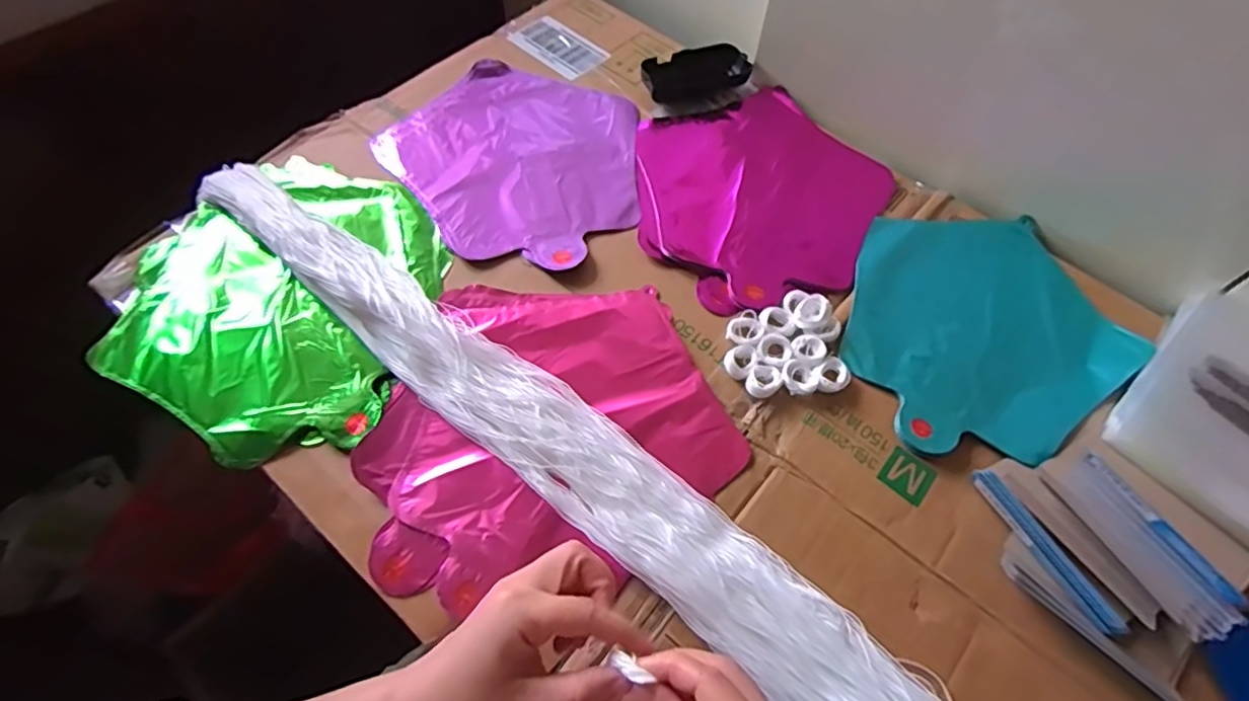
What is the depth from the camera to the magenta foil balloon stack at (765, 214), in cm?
59.2
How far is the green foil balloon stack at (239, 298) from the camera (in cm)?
50.8
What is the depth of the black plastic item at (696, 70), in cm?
66.7
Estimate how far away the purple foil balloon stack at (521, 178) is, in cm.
59.1
